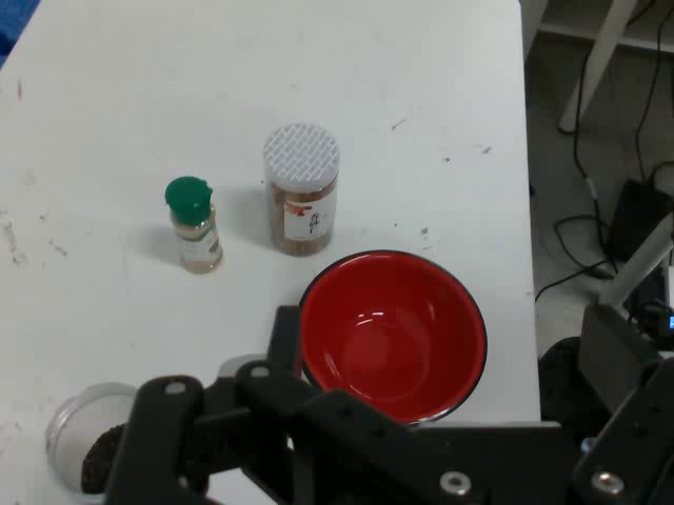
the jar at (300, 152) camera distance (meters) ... 0.524
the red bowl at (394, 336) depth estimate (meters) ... 0.563
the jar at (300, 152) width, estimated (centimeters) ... 5.8
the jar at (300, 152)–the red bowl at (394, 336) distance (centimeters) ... 18.1
